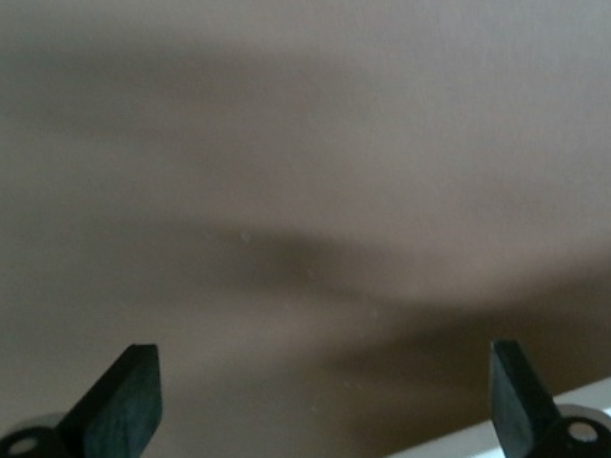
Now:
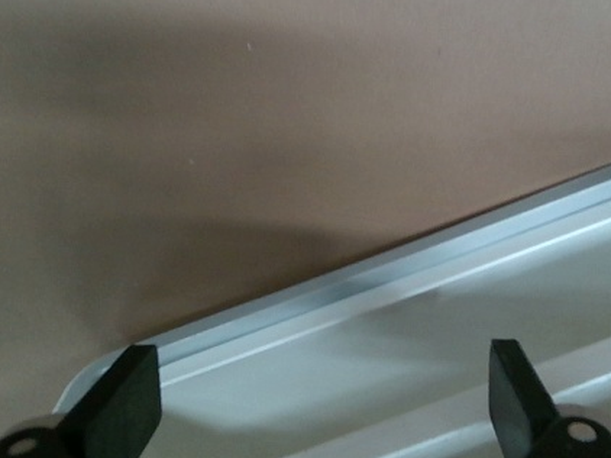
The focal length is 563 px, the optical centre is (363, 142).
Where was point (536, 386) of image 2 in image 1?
on the gripper
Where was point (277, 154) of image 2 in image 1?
out of view
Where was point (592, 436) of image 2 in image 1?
on the gripper
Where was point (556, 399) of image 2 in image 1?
on the gripper
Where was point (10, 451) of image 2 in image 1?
on the gripper
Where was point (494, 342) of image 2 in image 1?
on the gripper
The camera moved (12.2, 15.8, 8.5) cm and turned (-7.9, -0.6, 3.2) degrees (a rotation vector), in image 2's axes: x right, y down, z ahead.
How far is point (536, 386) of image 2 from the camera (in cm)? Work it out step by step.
Same point in image 1: it moves with the camera, so can't triangulate
Estimated depth ~ 12.3 cm
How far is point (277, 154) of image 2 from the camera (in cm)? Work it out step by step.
Same point in image 1: out of view, so can't triangulate
Estimated depth ~ 21.2 cm
